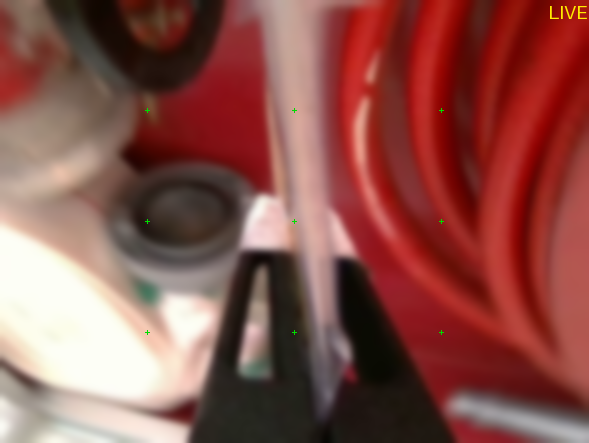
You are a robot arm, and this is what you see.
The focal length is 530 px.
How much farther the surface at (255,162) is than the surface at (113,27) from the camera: 208mm.
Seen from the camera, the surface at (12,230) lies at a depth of 319mm.
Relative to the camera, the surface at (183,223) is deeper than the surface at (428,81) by 123mm.
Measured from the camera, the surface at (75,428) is 495mm away.
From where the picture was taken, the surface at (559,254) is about 211mm away.
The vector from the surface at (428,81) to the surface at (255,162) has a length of 160mm.
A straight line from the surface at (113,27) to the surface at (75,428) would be 448mm long.
